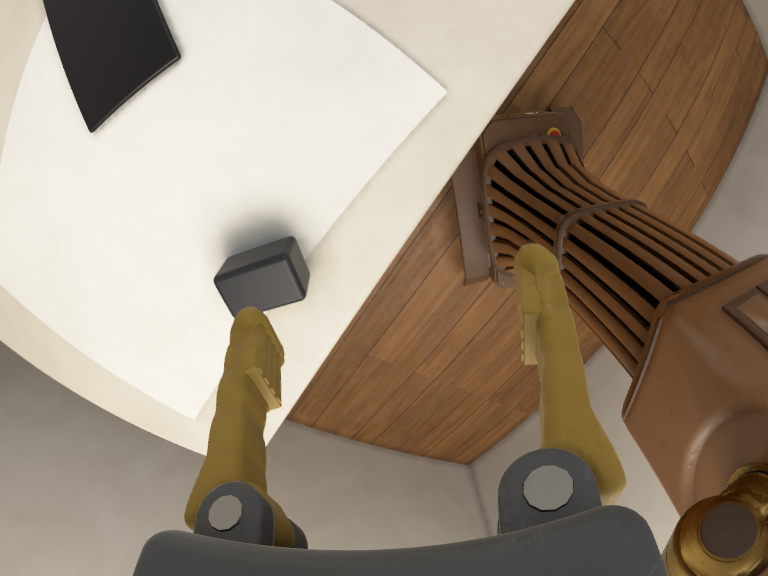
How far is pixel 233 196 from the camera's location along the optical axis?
290 millimetres

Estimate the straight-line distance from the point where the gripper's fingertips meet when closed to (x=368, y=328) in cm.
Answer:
118.9

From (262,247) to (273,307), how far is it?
0.06 meters

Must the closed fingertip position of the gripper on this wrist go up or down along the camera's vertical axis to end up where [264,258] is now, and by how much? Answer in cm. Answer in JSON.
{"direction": "up", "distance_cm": 3.3}

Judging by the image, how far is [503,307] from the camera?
52.29 inches

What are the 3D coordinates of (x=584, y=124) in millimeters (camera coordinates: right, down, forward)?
(718, -585, 959)

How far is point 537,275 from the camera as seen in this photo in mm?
105

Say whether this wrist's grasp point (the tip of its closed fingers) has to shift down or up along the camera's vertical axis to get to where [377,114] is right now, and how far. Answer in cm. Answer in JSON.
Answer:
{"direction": "up", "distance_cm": 15.8}

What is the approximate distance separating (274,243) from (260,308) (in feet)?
0.20

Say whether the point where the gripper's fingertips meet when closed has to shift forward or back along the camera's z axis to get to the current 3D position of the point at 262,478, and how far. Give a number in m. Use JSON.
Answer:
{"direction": "back", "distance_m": 0.056}

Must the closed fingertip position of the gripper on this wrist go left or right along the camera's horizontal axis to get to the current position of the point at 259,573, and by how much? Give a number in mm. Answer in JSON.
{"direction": "left", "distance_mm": 20}

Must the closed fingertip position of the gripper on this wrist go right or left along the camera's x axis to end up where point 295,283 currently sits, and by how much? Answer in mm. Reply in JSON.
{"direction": "left", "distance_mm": 80}

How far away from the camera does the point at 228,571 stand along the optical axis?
34mm

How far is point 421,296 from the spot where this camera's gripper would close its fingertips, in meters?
1.13

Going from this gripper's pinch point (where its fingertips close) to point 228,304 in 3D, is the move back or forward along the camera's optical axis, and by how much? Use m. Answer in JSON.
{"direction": "forward", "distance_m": 0.157}

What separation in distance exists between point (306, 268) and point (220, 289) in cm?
8.7

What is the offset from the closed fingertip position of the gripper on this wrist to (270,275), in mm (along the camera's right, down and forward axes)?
(-101, -18, 146)

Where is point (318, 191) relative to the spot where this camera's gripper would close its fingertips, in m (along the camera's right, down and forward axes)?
(-0.063, -0.096, 0.163)

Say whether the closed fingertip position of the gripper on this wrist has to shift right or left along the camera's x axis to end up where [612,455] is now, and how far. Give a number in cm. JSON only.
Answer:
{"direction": "right", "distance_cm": 4.1}

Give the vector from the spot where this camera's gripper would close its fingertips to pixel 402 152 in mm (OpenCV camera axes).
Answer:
(15, -131, 155)
